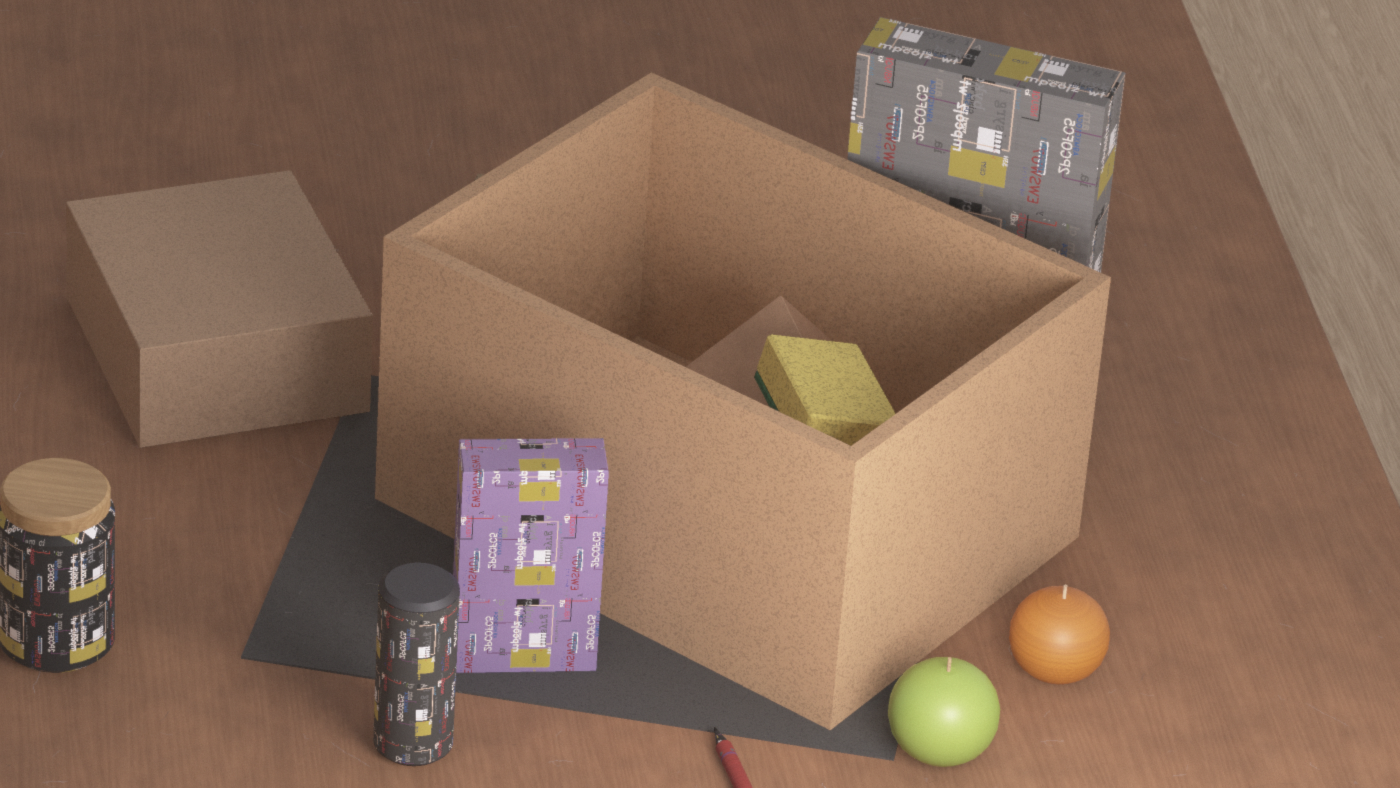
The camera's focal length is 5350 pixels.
real distance the box at pixel (529, 553) to the surface at (1360, 295): 2.16 m
d(the sponge at pixel (822, 386), the can at pixel (416, 664)): 0.34 m
measured distance the surface at (918, 438) to the surface at (631, 145): 0.43 m
the box at pixel (529, 553) depth from viewpoint: 3.57 m
depth reading for the can at pixel (416, 664): 3.49 m
